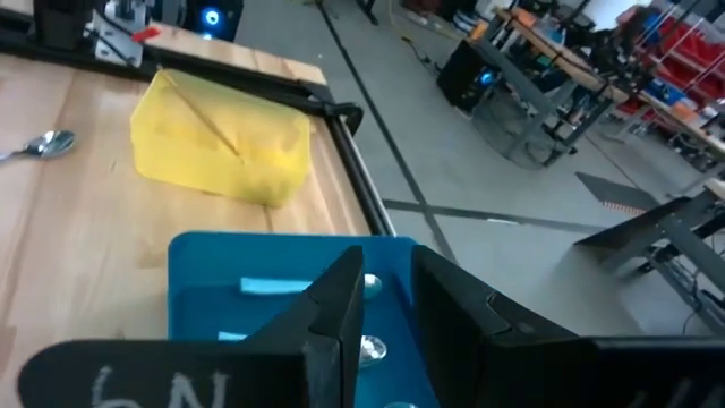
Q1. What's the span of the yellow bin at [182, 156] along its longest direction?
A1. It measures roughly 18.9 centimetres.

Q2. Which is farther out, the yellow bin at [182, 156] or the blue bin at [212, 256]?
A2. The yellow bin is the farther one.

